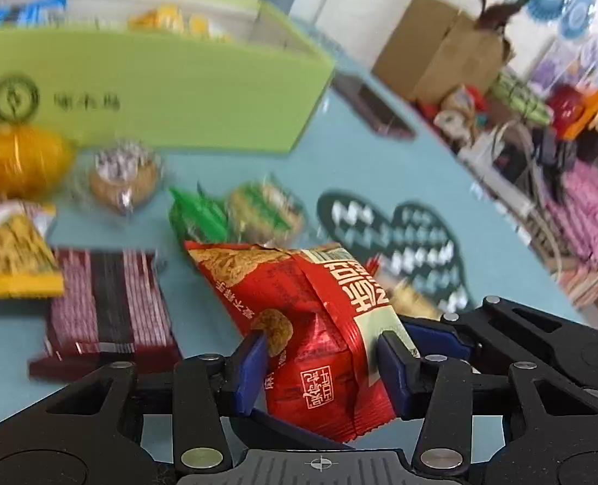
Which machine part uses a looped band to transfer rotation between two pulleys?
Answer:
A drive belt
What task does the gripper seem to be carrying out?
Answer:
Picking up a packaged snack
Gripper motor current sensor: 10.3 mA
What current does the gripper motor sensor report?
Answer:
The gripper motor sensor reports 10.3 mA.
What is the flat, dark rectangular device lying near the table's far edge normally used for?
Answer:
Making calls and sending messages
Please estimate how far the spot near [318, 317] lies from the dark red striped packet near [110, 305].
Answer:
~8.9 centimetres
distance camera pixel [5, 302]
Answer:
~15.9 centimetres
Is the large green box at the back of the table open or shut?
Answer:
Open
